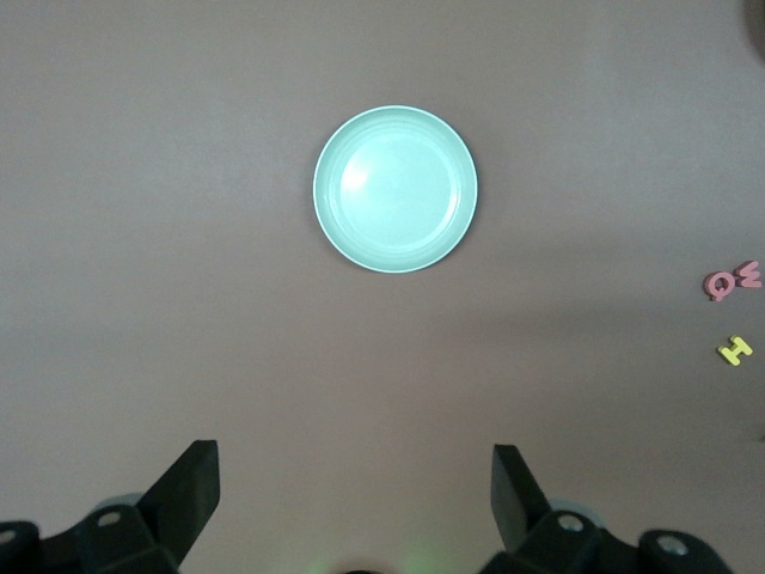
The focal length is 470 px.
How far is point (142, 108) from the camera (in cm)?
57.5
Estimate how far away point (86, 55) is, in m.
0.565
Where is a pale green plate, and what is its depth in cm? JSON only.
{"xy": [395, 178], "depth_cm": 57.8}
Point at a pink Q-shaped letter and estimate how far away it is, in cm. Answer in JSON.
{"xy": [718, 292], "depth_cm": 59.7}
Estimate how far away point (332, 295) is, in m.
0.616
